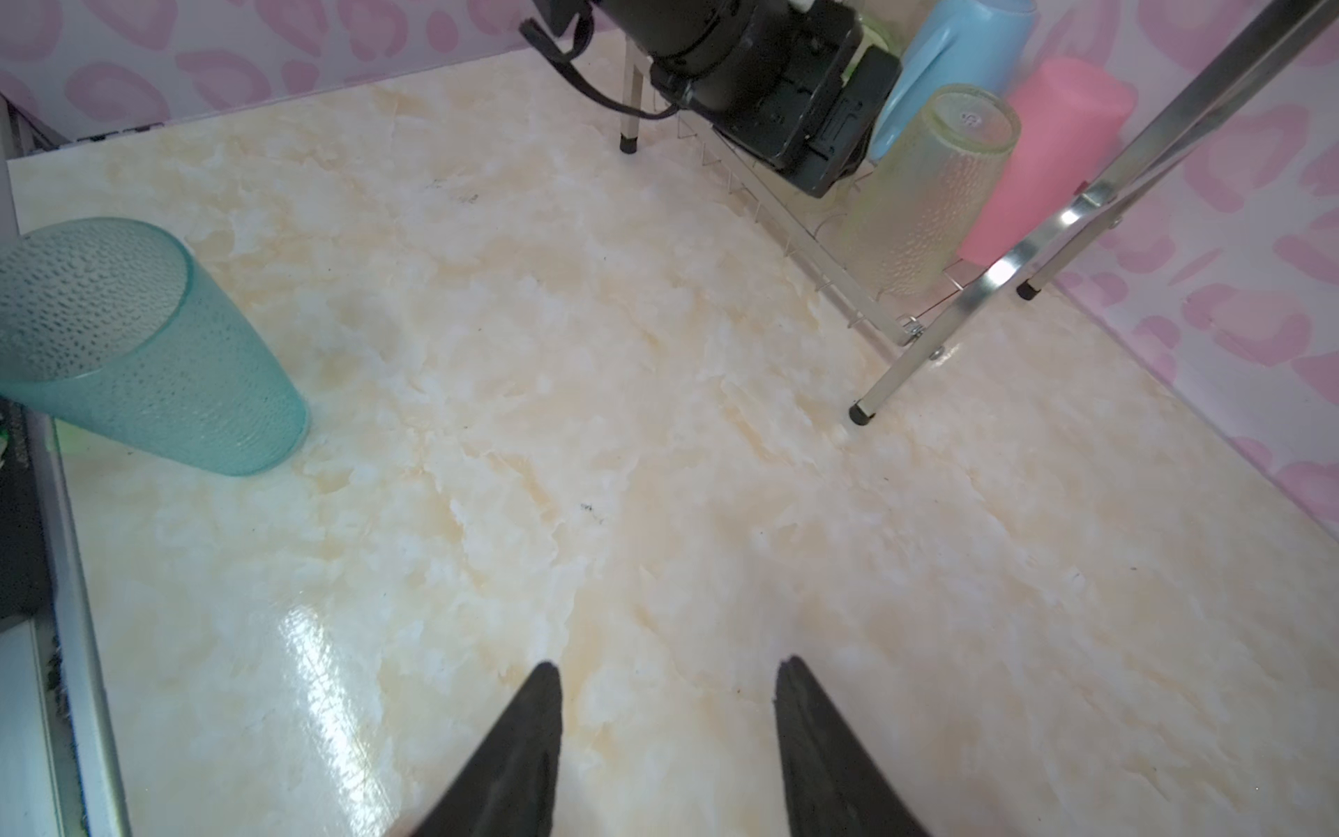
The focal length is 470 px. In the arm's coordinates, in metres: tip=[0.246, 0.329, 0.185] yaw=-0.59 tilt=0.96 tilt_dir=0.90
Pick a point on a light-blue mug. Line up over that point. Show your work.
Light-blue mug: pixel (969, 42)
Where the gripper would land: (621, 688)
Error right in the image: about 0.213 m
Error up in the image: about 0.358 m
Image right, in the arm's axes = (cos(yaw), sin(yaw)) = (cos(-0.59), sin(-0.59)) = (0.831, -0.556)
Image up, in the arm's axes = (-sin(yaw), cos(yaw)) = (0.556, 0.831)
Move = error right * image right + error up * image up = 0.213 * (0.831, -0.556) + 0.358 * (0.556, 0.831) = (0.376, 0.179) m
Goal = tip + move = (0.246, 0.329) + (0.376, 0.179) = (0.622, 0.508) m
Length of the move = sqrt(0.376^2 + 0.179^2) = 0.416 m
Already lined up (within 0.02 m)? 0.416 >= 0.02, so no
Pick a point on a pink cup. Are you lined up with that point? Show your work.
Pink cup: pixel (1071, 102)
Where the gripper would land: (621, 688)
Error right in the image: about 0.245 m
Error up in the image: about 0.282 m
Image right, in the arm's axes = (cos(yaw), sin(yaw)) = (cos(-0.59), sin(-0.59)) = (0.831, -0.556)
Image up, in the arm's axes = (-sin(yaw), cos(yaw)) = (0.556, 0.831)
Move = error right * image right + error up * image up = 0.245 * (0.831, -0.556) + 0.282 * (0.556, 0.831) = (0.360, 0.098) m
Goal = tip + move = (0.246, 0.329) + (0.360, 0.098) = (0.606, 0.427) m
Length of the move = sqrt(0.360^2 + 0.098^2) = 0.373 m
Lined up (within 0.02 m)? 0.373 >= 0.02, so no
